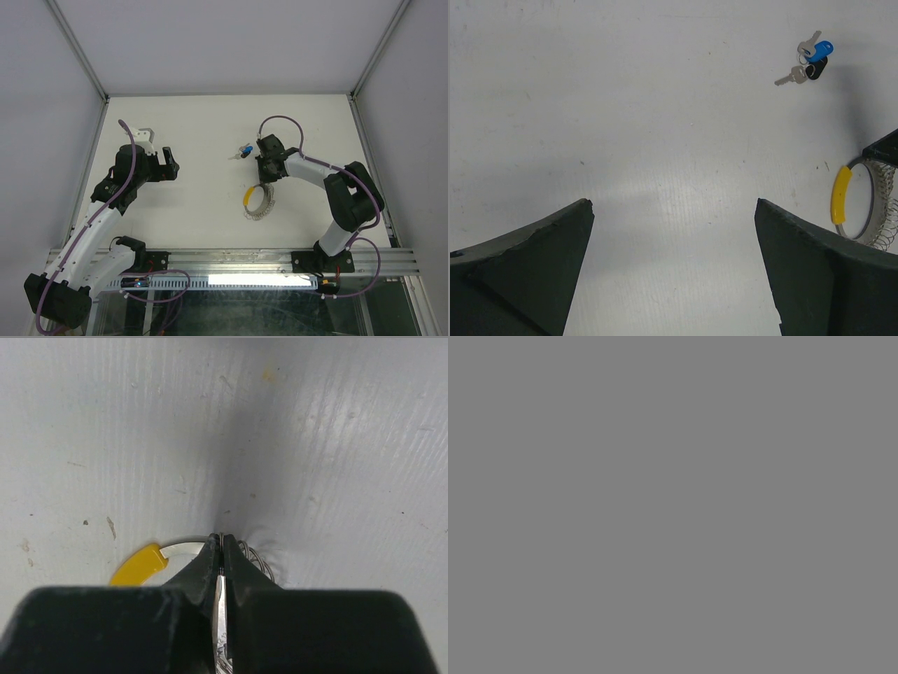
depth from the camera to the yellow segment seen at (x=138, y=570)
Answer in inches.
About 6.7 inches.
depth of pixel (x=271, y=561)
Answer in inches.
About 6.2 inches.
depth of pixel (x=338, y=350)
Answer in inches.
About 4.2 inches.
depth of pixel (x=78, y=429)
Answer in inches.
About 5.4 inches.
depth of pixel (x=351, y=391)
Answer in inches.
About 4.4 inches.
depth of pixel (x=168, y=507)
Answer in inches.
About 5.9 inches.
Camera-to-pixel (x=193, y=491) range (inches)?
About 5.6 inches.
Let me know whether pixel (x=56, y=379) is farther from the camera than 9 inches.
No.
